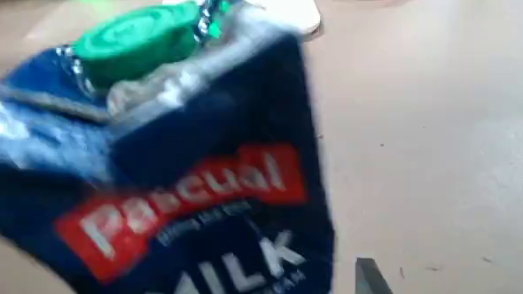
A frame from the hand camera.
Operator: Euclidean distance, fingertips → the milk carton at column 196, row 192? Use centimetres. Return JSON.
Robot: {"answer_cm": 9.1}
